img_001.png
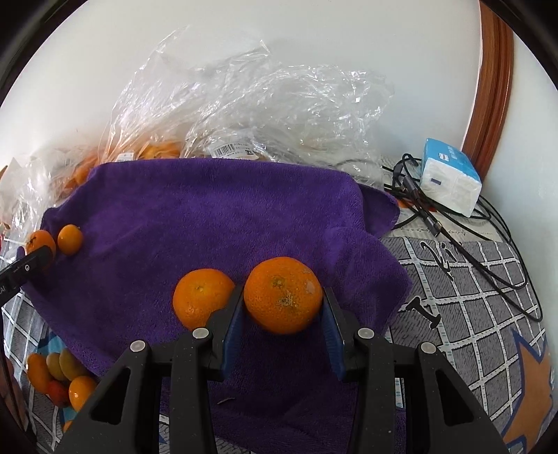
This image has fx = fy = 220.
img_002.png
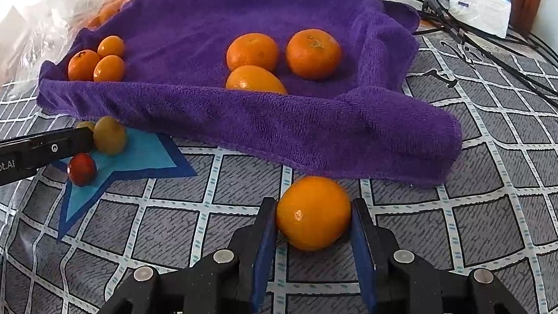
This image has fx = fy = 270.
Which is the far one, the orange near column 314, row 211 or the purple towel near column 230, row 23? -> the purple towel
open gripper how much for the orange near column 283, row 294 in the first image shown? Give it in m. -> roughly 0.039 m
